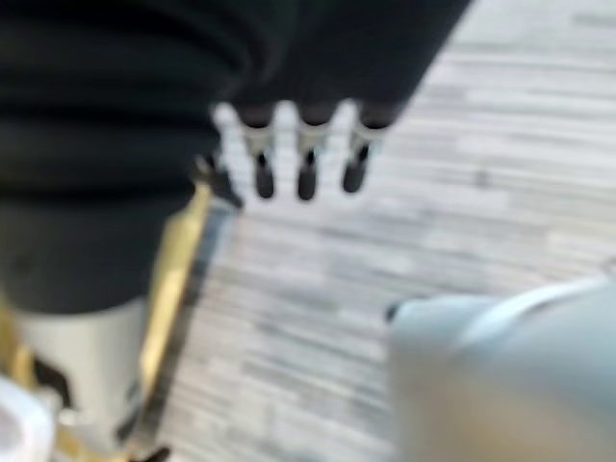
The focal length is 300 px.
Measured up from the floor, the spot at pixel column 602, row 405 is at 0.43 m.
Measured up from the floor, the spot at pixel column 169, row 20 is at 0.56 m.
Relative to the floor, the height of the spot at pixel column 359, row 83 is 0.51 m.
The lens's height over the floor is 0.59 m.
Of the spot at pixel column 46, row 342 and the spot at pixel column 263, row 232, the spot at pixel column 46, row 342 is higher.
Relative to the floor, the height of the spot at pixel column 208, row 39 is 0.55 m.
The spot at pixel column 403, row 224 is 0.00 m above the floor.
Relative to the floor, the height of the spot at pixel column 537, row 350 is 0.40 m.
